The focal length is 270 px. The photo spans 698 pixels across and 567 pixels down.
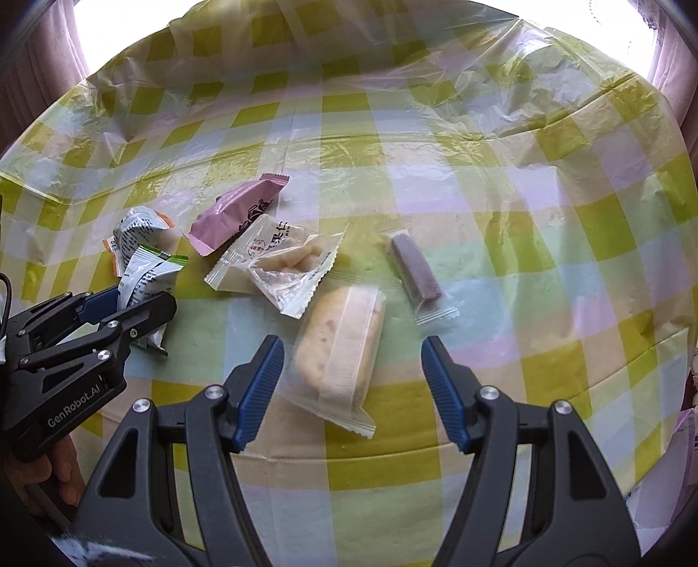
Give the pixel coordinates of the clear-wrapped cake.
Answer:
(338,349)

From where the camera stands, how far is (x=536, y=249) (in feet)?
0.538

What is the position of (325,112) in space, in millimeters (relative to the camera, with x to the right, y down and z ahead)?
(-31, -180, 265)

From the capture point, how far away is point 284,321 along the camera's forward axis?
0.477 feet

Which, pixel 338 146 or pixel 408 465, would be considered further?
pixel 338 146

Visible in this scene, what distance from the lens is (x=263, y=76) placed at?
0.332 meters

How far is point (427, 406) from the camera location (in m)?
0.120

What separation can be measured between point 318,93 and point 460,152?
20.4 cm

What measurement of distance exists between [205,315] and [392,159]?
0.617ft

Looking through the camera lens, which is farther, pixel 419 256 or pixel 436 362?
pixel 419 256

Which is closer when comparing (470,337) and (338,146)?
(470,337)

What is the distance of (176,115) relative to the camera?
12.03 inches

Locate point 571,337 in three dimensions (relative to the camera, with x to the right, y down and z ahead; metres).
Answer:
(0.144, 0.044, 0.130)

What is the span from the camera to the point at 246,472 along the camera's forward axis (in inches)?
4.05

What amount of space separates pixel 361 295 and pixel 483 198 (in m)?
0.134

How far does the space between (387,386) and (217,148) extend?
10.91 inches

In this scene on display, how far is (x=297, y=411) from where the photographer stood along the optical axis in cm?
12.1

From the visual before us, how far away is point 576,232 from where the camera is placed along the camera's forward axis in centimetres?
16.6
